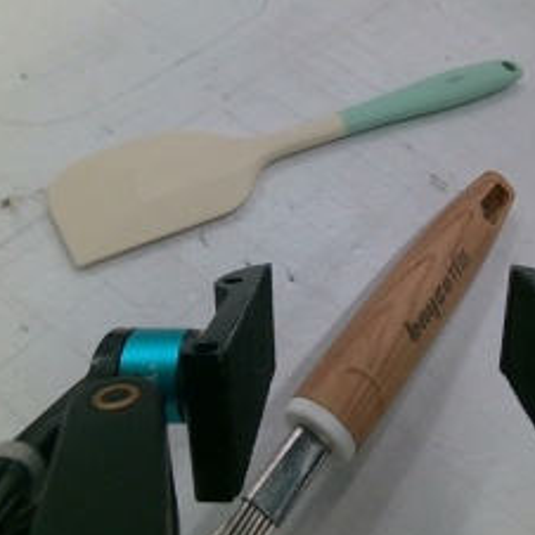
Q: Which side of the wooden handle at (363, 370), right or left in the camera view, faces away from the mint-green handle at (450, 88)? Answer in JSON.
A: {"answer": "left"}
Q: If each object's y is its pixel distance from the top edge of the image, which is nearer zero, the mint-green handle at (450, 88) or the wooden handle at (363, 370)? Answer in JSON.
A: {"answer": "the mint-green handle"}
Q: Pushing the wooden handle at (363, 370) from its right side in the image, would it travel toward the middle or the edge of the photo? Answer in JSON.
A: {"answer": "the middle"}
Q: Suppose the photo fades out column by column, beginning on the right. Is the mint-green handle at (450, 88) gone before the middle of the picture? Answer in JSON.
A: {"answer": "yes"}
